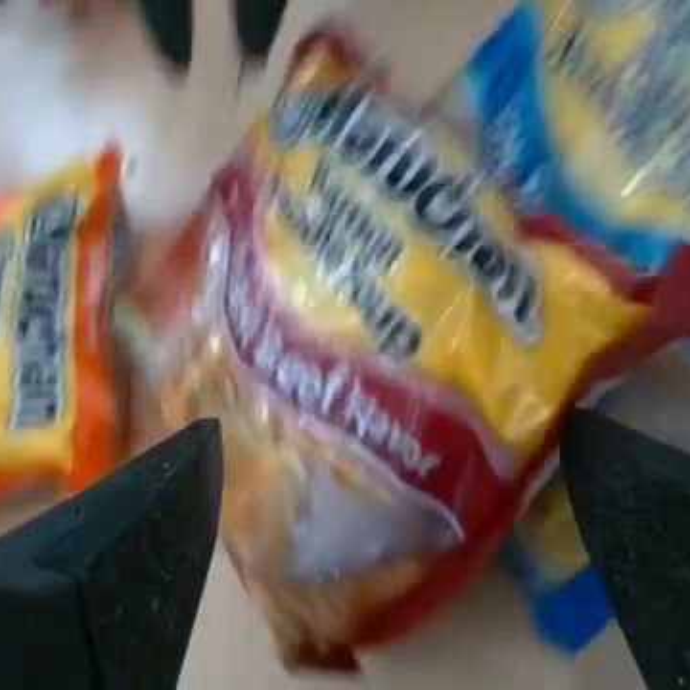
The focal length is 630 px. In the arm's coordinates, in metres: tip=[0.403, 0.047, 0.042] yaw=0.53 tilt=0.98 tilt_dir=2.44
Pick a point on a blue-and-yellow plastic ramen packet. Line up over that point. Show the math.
Blue-and-yellow plastic ramen packet: at (667, 131)
Where the gripper would land: (392, 453)
Gap right in the picture ≈ 0.060 m
Gap up in the picture ≈ 0.065 m
Picture right, in the arm's axes = (cos(yaw), sin(yaw)) = (cos(0.53), sin(0.53)) = (0.863, 0.506)
Picture up, in the arm's axes = (-sin(yaw), cos(yaw)) = (-0.506, 0.863)
Move = gap right × picture right + gap up × picture up = 0.060 × (0.863, 0.506) + 0.065 × (-0.506, 0.863) = (0.019, 0.086) m
Goal = tip + move = (0.403, 0.047) + (0.019, 0.086) = (0.422, 0.133) m
Length of the move = √(0.019² + 0.086²) = 0.088 m
Lined up to begin with (within 0.02 m)? 0.088 ≥ 0.02, so no
